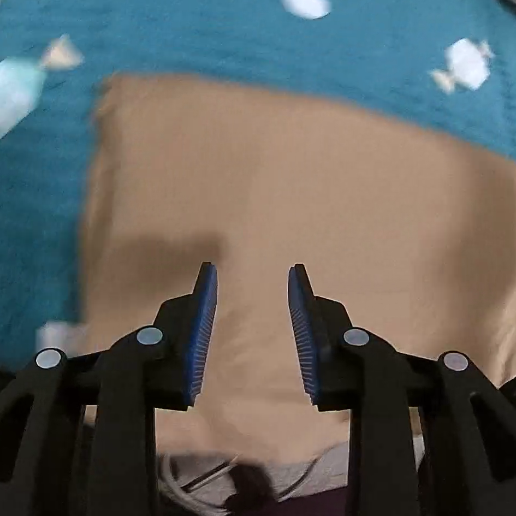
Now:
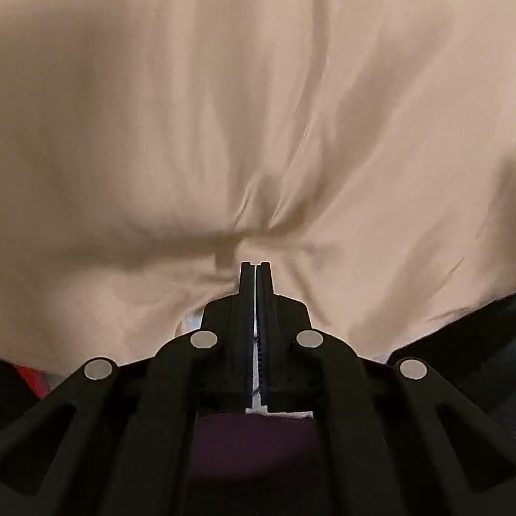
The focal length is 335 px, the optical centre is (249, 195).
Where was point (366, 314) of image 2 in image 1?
hidden
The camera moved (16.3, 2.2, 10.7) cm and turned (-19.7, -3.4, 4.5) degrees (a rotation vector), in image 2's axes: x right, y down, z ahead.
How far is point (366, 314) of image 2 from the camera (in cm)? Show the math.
Match in image 1: hidden, so can't triangulate
Depth ≈ 17.7 cm
